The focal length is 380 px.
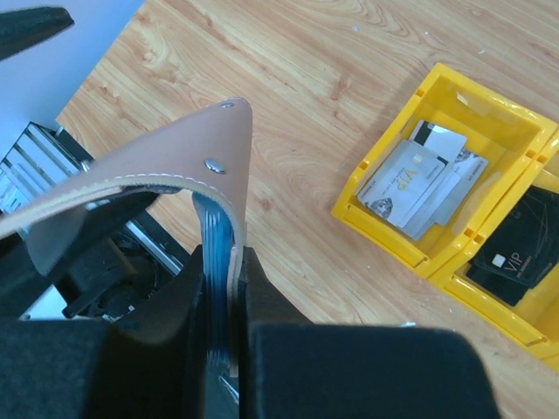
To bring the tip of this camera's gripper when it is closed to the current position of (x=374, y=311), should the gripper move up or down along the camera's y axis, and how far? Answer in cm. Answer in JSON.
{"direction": "down", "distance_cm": 9.7}

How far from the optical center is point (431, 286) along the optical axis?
16.97 inches

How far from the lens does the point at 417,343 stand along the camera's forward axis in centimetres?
3.4

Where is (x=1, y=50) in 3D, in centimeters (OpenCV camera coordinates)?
(-8.9, -5.1, 11.0)

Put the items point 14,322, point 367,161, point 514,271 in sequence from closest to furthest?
point 14,322 < point 367,161 < point 514,271

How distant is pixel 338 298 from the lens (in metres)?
0.447

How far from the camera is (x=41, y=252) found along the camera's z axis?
0.122 meters

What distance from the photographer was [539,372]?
1.329 feet

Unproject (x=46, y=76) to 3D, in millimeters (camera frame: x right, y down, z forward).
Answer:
(-347, -199, 525)

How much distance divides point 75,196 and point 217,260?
41mm

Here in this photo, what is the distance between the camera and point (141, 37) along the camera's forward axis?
533 mm

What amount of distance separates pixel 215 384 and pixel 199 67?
0.418 metres

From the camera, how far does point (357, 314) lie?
1.450 ft

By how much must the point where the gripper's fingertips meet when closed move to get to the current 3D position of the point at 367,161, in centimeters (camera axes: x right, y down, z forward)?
(10.6, -6.6, 23.2)

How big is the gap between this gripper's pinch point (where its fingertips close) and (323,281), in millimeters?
320

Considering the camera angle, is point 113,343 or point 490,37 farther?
point 490,37

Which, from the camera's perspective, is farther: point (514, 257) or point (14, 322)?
point (514, 257)

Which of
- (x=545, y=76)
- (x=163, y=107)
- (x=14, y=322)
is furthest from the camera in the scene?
(x=163, y=107)

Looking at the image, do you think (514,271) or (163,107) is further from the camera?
(163,107)

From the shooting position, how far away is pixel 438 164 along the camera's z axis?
1.401ft

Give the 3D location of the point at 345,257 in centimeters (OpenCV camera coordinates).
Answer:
(7.6, 5.6, 45.0)

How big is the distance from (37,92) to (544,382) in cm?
73.2

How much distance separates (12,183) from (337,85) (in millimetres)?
509

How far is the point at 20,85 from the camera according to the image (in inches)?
19.80

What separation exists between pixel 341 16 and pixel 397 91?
0.401ft

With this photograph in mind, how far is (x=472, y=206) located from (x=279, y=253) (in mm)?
211

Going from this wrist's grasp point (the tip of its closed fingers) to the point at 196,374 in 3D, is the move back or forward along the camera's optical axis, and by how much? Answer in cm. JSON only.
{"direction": "back", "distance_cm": 5.4}
